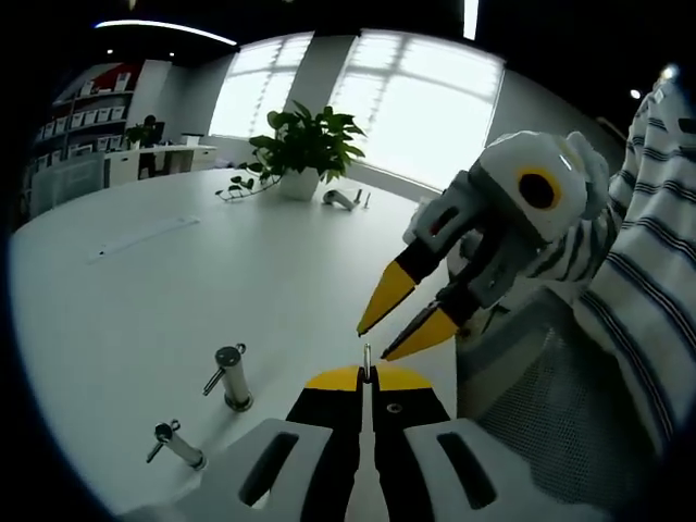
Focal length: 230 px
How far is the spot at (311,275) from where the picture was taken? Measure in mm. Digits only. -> 376
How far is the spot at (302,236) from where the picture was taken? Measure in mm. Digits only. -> 507
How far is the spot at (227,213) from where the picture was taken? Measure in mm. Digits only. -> 502
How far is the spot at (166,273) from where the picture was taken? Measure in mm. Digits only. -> 248
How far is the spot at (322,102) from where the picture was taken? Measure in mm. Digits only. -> 2132
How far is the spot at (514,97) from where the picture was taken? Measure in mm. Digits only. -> 1529
